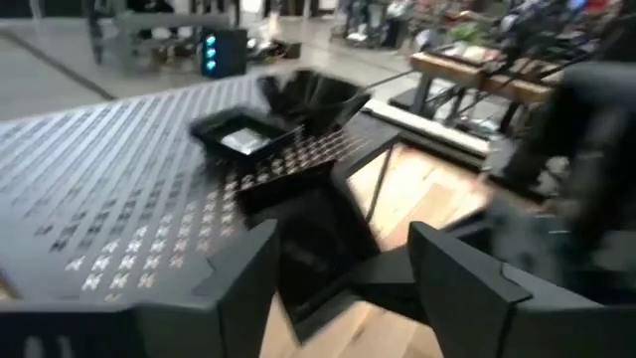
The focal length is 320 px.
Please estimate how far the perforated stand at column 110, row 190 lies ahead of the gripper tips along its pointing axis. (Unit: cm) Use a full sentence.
The approach depth from the fingertips to the perforated stand at column 110, row 190 is about 8.7 centimeters.
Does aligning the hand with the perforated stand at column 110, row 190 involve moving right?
Nope.
